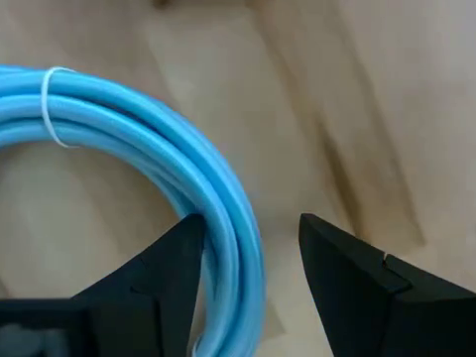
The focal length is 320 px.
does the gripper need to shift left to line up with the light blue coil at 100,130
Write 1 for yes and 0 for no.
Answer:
1
